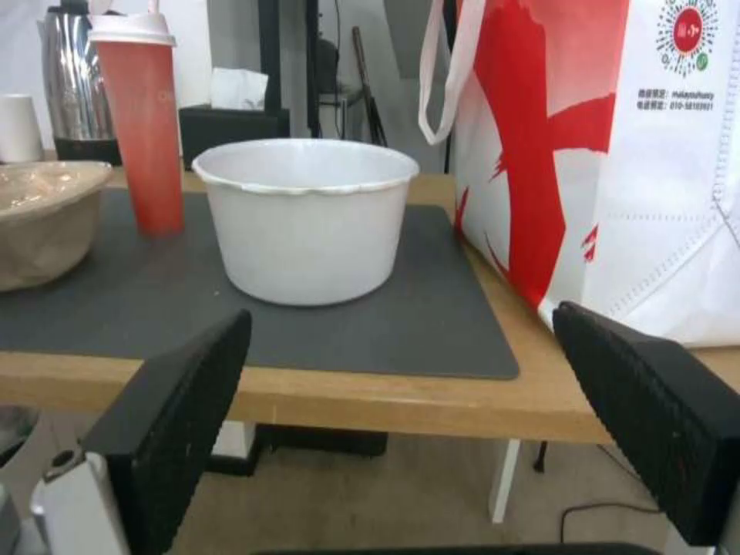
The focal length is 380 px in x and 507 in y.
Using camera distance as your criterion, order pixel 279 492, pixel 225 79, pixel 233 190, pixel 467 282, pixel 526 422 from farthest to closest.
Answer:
1. pixel 279 492
2. pixel 225 79
3. pixel 467 282
4. pixel 233 190
5. pixel 526 422

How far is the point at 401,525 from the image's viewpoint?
44.70 inches

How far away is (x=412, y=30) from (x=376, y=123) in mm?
1162

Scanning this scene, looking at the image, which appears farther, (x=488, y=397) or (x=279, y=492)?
(x=279, y=492)

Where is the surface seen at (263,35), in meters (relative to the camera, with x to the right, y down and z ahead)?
(-0.268, -0.456, 0.919)

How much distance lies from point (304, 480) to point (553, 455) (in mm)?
914

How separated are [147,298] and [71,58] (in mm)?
605

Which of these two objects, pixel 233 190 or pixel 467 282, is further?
pixel 467 282

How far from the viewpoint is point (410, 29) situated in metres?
1.794

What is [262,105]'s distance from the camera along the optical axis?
0.797 meters

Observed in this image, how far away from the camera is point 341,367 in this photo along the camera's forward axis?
297mm

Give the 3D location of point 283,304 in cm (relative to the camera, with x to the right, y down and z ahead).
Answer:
(-8.7, 1.8, 36.7)

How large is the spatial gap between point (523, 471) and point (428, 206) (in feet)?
3.264

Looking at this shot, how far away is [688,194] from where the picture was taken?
29.0 centimetres

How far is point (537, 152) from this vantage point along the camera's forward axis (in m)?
0.313

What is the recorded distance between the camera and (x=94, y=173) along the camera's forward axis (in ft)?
1.468

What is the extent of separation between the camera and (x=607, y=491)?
4.236 ft

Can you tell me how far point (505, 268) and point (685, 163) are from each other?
0.516 feet

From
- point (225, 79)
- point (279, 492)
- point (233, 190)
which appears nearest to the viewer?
point (233, 190)

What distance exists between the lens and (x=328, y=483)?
1.216m

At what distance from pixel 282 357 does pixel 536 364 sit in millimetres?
211

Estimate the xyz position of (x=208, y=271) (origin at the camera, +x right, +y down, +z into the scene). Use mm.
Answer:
(-181, -7, 414)

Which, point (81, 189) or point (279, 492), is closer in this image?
point (81, 189)
